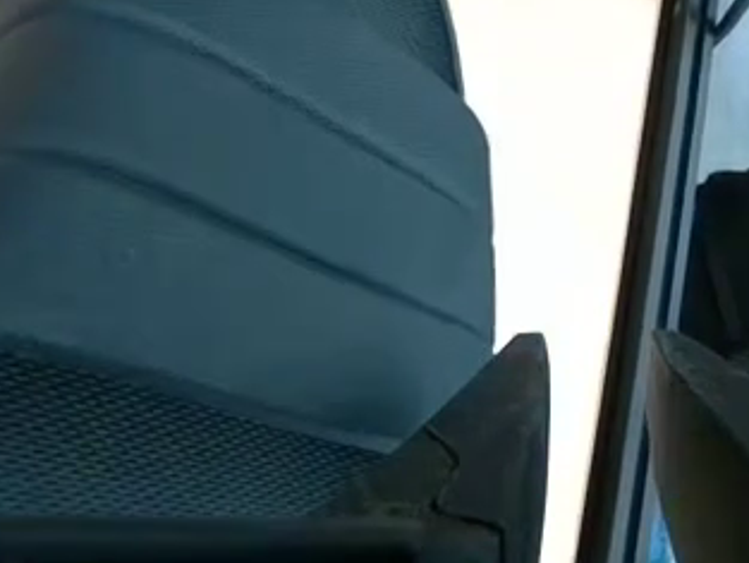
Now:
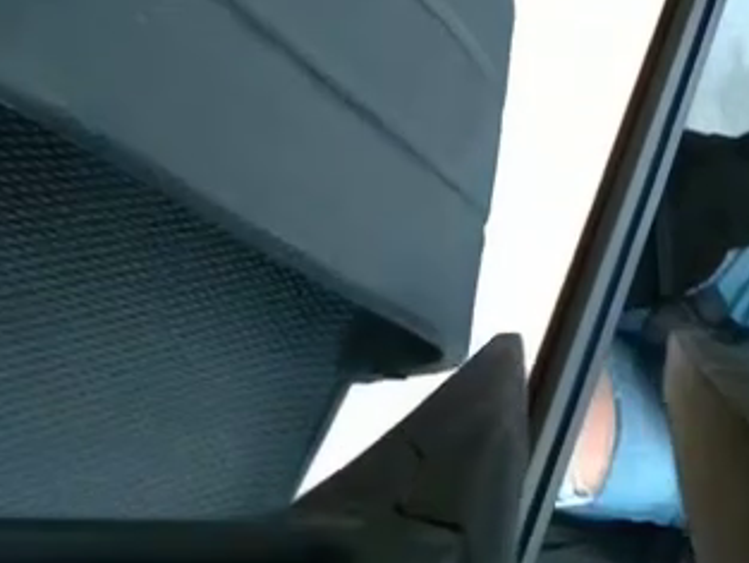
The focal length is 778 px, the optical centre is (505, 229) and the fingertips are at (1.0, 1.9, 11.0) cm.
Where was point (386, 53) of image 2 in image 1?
[368, 221]
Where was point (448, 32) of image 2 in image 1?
[425, 184]
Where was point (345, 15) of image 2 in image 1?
[324, 198]
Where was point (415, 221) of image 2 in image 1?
[420, 362]
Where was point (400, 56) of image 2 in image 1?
[382, 219]
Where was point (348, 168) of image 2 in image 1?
[348, 332]
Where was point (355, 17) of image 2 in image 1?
[333, 197]
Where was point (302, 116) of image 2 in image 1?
[298, 297]
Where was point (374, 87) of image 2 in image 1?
[361, 253]
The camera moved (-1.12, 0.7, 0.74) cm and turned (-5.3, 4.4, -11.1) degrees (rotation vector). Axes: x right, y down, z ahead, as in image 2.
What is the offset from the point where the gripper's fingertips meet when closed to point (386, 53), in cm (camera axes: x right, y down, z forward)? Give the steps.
In image 1: (368, 221)
Lens distortion: small
With the camera's turn undone = (368, 221) rotated by (5.3, -4.4, 11.1) degrees = (316, 116)
Shift in x = 316 - 386 = -70 px
Pixels from centre = 316 - 505 = -189 px
Depth = (focal length * move right - pixels from centre * move ahead) / shift = (778 * (-1.12) - (-189) * 0.74) / (-70) = (-871.36 - (-139.86)) / (-70) = -731.5 / (-70) = 10.4 cm
Right of the camera = (x - centre x) * depth / focal length = (386 - 505) * 10.4 / 778 = -1.6 cm
Down from the camera = (y - centre y) * depth / focal length = (53 - 229) * 10.4 / 778 = -2.4 cm
Offset = (right, down, depth) - fingertips = (-1.6, -2.4, 10.4) - (1.0, 1.9, 11.0) = (-2.6, -4.3, -0.6) cm
Between the fingers? no
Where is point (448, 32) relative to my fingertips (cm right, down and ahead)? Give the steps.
In image 1: (425, 184)
Lens distortion: small
With the camera's turn undone = (425, 184) rotated by (5.3, -4.4, 11.1) degrees = (381, 90)
Shift in x = 381 - 448 = -67 px
Pixels from centre = 381 - 505 = -124 px
Depth = (focal length * move right - pixels from centre * move ahead) / shift = (778 * (-1.12) - (-124) * 0.74) / (-67) = (-871.36 - (-91.76)) / (-67) = -779.6 / (-67) = 11.6 cm
Right of the camera = (x - centre x) * depth / focal length = (448 - 505) * 11.6 / 778 = -0.8 cm
Down from the camera = (y - centre y) * depth / focal length = (32 - 229) * 11.6 / 778 = -2.9 cm
Offset = (right, down, depth) - fingertips = (-0.8, -2.9, 11.6) - (1.0, 1.9, 11.0) = (-1.8, -4.8, 0.6) cm
Between the fingers? no
